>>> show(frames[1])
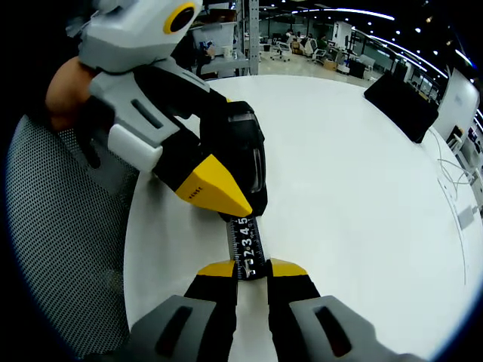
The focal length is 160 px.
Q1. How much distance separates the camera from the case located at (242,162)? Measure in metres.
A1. 0.101

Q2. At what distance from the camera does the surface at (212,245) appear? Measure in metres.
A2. 0.133

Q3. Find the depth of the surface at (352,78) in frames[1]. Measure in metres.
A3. 2.780

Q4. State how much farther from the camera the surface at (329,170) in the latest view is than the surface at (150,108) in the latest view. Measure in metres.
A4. 0.102

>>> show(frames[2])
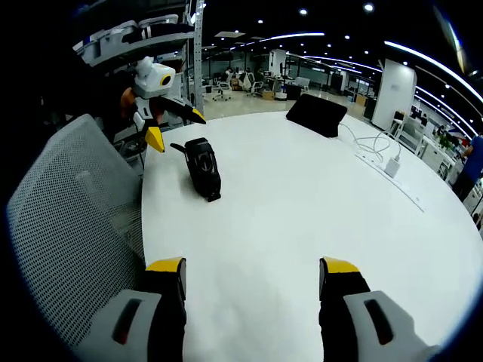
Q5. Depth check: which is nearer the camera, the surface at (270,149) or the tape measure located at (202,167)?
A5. tape measure located at (202,167)

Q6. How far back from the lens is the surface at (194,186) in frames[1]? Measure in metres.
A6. 0.089

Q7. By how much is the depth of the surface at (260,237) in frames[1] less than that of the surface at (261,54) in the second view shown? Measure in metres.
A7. 4.347

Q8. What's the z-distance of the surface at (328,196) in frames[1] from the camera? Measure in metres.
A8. 0.157

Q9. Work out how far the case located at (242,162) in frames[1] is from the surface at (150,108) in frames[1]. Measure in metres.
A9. 0.068

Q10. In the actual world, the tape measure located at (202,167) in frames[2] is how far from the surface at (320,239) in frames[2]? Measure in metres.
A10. 0.216

